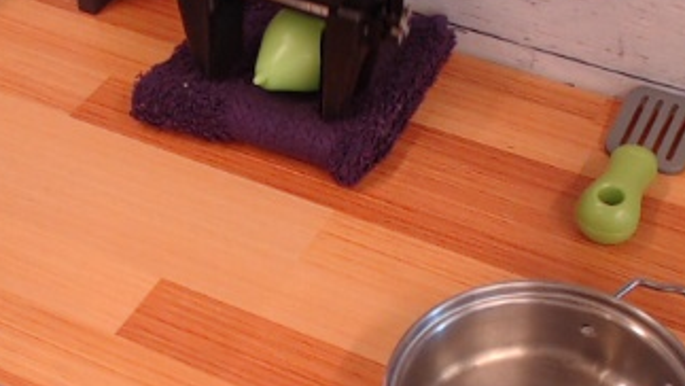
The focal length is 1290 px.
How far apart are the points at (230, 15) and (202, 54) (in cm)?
2.0
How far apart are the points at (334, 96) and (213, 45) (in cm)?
5.6
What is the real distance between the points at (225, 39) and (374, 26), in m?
0.073
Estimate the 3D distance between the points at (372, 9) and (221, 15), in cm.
6.9
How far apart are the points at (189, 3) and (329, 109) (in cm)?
6.8
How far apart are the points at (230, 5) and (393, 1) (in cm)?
7.7
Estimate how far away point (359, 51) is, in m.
0.477
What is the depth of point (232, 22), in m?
0.521
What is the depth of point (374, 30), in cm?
47.8
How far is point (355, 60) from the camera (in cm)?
47.9
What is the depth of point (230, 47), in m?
0.527
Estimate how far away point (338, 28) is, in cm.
47.3
